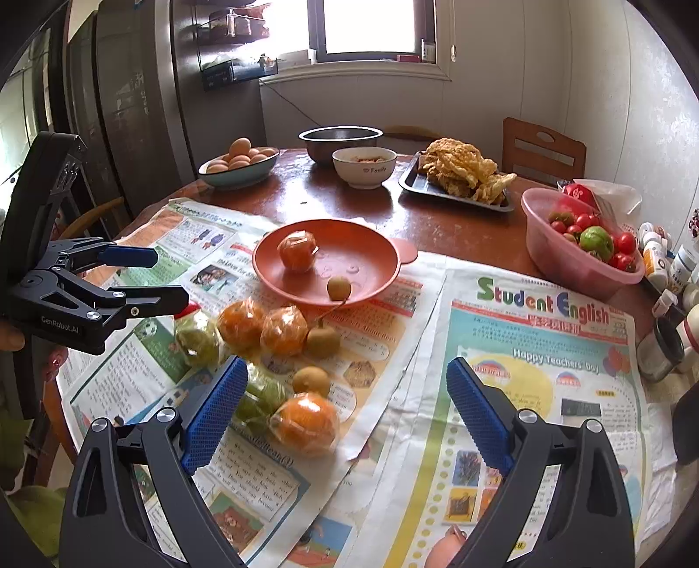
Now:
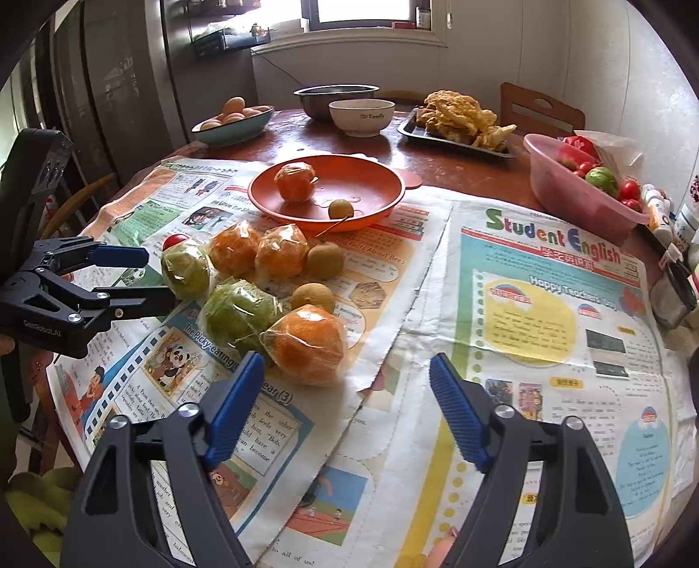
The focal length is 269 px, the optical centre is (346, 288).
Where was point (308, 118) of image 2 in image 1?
[312, 162]
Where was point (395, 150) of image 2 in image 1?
[396, 206]
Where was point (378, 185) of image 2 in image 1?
[376, 255]
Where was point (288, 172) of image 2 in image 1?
[290, 245]
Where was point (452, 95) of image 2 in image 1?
[454, 145]
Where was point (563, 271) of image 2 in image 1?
[548, 339]
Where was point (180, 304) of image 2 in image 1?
[192, 369]
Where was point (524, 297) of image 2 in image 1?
[505, 371]
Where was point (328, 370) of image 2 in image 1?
[322, 448]
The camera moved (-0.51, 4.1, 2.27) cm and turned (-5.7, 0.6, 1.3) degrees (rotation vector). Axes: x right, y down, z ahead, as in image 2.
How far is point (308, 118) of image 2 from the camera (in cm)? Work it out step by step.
In image 1: (312, 162)
Lens distortion: too large to triangulate
Depth by eye ≈ 54.0 cm
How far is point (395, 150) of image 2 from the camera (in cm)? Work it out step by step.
In image 1: (396, 206)
Lens distortion: too large to triangulate
Depth by eye ≈ 36.6 cm
